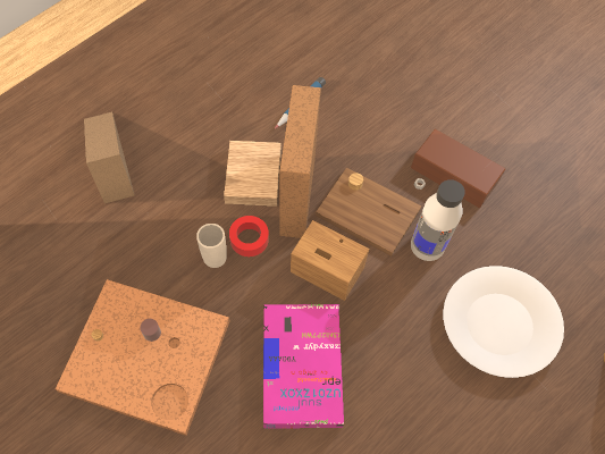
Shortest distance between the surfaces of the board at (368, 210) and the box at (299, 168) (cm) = 1
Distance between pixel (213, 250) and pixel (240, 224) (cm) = 7
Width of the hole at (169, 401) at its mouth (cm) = 4
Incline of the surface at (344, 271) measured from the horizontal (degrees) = 1
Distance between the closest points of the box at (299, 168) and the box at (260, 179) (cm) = 1
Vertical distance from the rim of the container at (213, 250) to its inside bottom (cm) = 6
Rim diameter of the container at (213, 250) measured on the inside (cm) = 3
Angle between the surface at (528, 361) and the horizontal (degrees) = 25
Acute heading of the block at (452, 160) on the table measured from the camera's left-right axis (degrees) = 36
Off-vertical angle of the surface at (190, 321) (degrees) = 90
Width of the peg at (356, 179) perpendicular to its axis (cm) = 2
